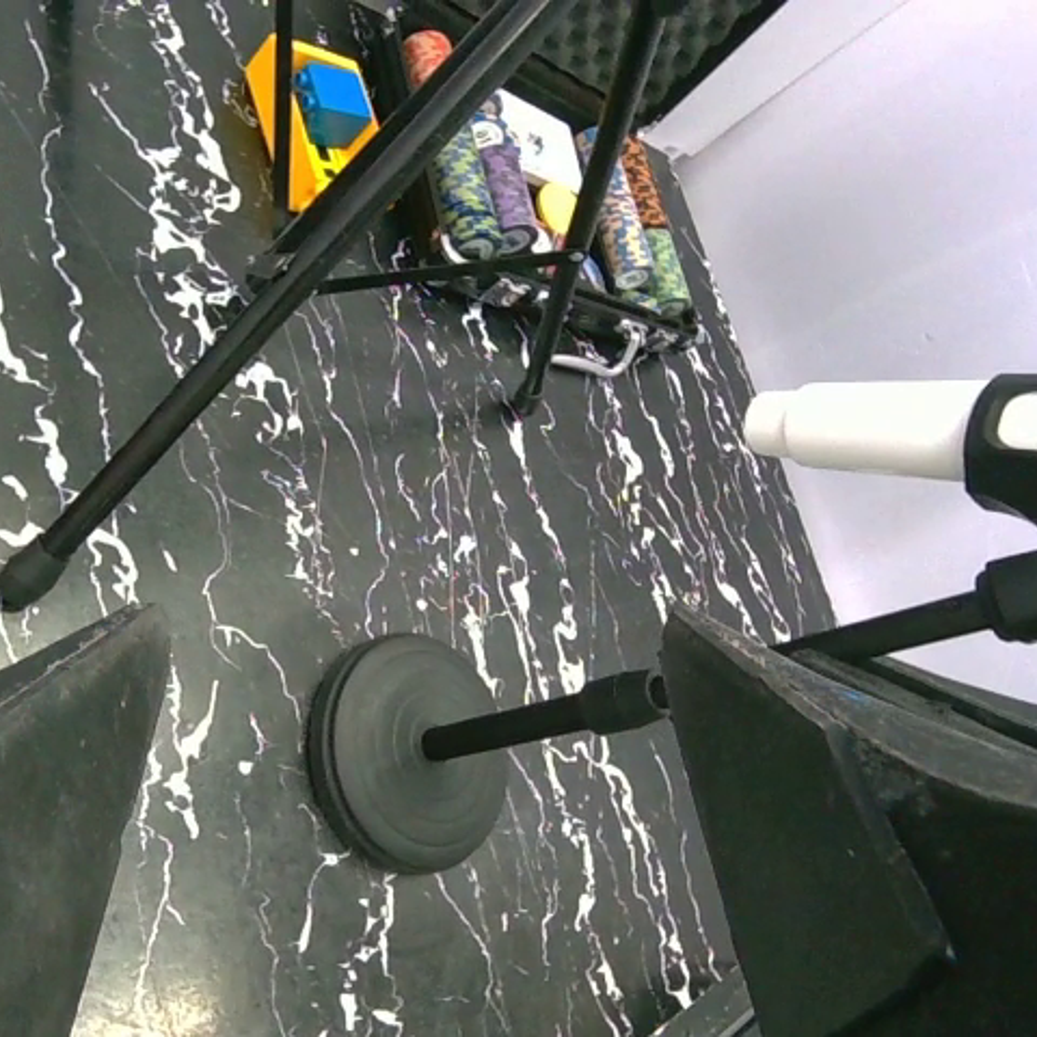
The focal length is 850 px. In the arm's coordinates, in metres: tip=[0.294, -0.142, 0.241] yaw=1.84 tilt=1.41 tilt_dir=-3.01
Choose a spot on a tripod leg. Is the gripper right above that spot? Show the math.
Tripod leg: at (586, 210)
Spot straight below the gripper: (14, 797)
Offset right in the image ≈ 0.150 m
Offset up in the image ≈ 0.266 m
Image right, in the arm's axes = (cos(yaw), sin(yaw)) = (cos(1.84), sin(1.84)) = (-0.266, 0.964)
Image up, in the arm's axes = (-sin(yaw), cos(yaw)) = (-0.964, -0.266)
Move = offset right · image right + offset up · image up = 0.150 · (-0.266, 0.964) + 0.266 · (-0.964, -0.266) = (-0.296, 0.074) m
Target = tip + move = (0.294, -0.142) + (-0.296, 0.074) = (-0.002, -0.068) m
Distance to move = √((-0.296)² + 0.074²) = 0.305 m
Lined up (within 0.02 m)? 0.305 ≥ 0.02, so no
